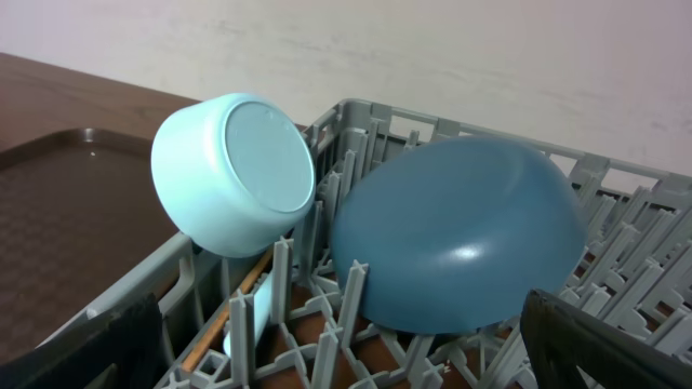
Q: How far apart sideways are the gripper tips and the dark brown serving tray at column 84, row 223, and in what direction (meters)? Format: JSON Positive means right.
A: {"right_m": -0.260}
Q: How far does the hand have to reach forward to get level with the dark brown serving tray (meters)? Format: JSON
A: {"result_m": 0.231}
